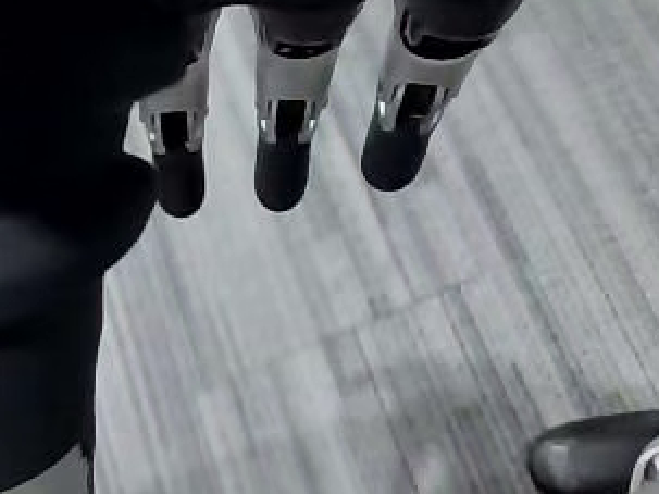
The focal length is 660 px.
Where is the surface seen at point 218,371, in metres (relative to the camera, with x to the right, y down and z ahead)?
(-0.113, 0.127, 0.671)

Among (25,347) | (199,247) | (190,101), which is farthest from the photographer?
(199,247)

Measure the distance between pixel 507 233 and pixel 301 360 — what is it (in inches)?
8.45

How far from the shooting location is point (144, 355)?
0.699m

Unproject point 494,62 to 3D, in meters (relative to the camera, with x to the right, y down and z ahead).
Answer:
(0.145, -0.165, 0.692)

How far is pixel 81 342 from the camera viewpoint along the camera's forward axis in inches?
2.46

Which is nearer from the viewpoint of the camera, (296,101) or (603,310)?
(296,101)

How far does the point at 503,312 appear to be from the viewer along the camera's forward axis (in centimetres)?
61.8

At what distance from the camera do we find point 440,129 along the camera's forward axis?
2.250 ft

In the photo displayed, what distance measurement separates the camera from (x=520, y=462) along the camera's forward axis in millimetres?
576

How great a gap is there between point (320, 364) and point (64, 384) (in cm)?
59.3

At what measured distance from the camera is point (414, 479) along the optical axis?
59.0 cm

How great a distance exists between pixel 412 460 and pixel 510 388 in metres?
0.102

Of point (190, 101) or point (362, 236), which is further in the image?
point (362, 236)

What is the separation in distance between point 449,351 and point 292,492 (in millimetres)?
195

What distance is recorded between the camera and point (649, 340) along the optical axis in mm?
584

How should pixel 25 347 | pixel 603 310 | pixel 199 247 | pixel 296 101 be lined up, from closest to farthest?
pixel 25 347, pixel 296 101, pixel 603 310, pixel 199 247

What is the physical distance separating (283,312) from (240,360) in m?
0.066

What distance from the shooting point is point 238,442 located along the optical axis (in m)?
0.640

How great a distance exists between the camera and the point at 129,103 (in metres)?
0.057

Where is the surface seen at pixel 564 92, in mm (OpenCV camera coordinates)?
(198, -130, 666)

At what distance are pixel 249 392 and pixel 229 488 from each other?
0.099 metres

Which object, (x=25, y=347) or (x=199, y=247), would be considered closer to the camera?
(x=25, y=347)
